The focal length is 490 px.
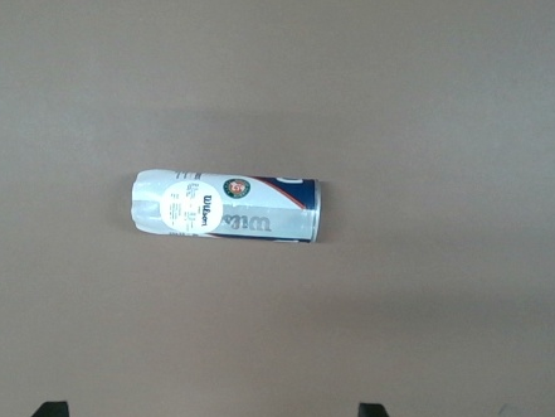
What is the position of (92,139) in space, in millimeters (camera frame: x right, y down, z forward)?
(-228, -85, 594)

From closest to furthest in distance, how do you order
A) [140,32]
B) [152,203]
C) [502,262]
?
[152,203]
[140,32]
[502,262]

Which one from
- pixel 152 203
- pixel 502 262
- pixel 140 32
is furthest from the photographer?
pixel 502 262

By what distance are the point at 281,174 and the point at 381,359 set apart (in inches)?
10.80

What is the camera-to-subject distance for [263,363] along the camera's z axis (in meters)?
0.627

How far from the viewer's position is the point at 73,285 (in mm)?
606

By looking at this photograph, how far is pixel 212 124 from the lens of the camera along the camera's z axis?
0.600 metres

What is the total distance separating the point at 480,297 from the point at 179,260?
38.8 centimetres

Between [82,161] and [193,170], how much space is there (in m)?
0.138

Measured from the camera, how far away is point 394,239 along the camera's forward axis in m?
0.623

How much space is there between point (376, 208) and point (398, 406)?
266mm

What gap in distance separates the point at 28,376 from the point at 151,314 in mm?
190

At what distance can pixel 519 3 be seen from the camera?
1.995 ft

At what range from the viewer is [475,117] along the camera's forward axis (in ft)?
2.021

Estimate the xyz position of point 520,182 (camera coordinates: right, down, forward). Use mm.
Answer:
(299, -31, 626)

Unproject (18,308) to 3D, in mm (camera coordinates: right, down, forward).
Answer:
(-338, 129, 604)

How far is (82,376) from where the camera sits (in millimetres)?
616

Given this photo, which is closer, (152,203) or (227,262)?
(152,203)

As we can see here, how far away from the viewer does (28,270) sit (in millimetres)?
601

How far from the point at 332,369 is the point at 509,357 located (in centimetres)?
23.1

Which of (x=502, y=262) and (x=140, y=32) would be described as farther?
(x=502, y=262)

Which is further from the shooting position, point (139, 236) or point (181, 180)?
point (139, 236)

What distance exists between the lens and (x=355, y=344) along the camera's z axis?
631mm
